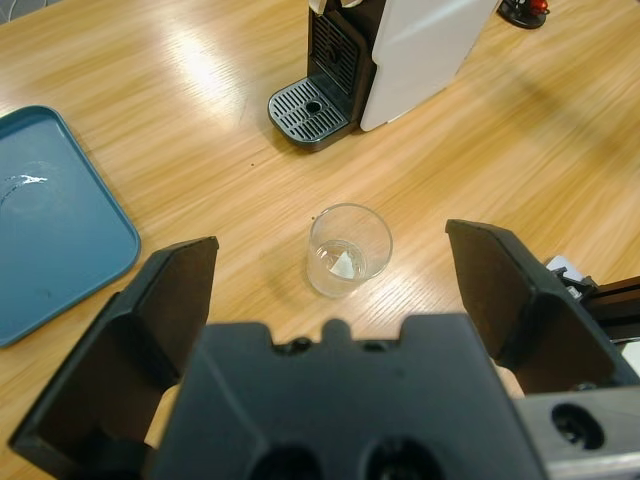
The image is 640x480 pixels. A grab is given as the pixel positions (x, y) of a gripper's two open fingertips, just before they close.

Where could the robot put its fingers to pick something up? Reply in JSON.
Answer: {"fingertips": [[307, 226], [387, 275]]}

